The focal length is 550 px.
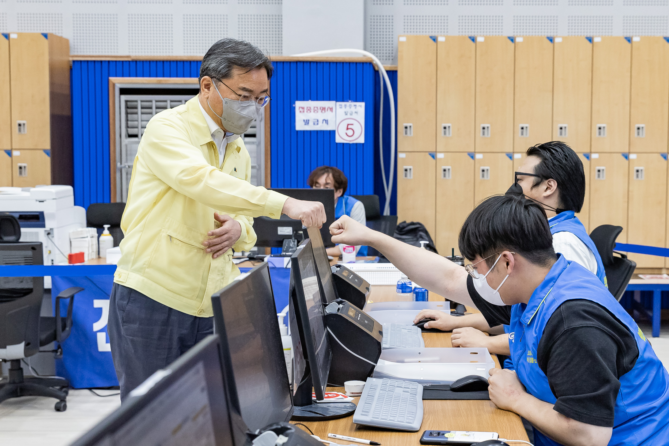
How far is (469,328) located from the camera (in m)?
2.05

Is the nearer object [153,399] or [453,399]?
[153,399]

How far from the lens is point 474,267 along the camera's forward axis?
4.80ft

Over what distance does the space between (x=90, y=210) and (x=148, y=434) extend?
182 inches

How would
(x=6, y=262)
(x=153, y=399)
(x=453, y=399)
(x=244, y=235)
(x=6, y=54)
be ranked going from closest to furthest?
(x=153, y=399), (x=453, y=399), (x=244, y=235), (x=6, y=262), (x=6, y=54)

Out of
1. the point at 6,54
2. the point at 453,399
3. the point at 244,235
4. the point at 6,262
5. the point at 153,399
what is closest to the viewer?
the point at 153,399

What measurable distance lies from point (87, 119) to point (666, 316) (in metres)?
6.08

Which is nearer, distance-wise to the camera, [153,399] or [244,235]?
[153,399]

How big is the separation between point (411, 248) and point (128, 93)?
421cm

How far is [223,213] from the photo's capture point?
1751 mm

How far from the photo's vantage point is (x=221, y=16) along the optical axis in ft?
19.4

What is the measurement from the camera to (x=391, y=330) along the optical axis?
2078mm

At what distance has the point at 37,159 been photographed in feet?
17.2

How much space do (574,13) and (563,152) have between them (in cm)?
465

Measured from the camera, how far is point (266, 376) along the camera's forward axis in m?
1.03

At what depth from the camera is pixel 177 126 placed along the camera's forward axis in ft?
5.31

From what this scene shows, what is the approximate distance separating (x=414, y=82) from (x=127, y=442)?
513cm

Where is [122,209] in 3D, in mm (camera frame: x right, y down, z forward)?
(-1803, -114, 4660)

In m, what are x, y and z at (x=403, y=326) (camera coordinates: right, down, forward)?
(0.27, 0.41, 2.16)

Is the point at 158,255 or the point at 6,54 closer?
the point at 158,255

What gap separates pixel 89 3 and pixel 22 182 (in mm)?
2088

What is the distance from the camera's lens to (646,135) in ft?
17.1

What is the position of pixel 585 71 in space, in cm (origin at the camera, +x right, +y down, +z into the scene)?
(239, -144, 521)
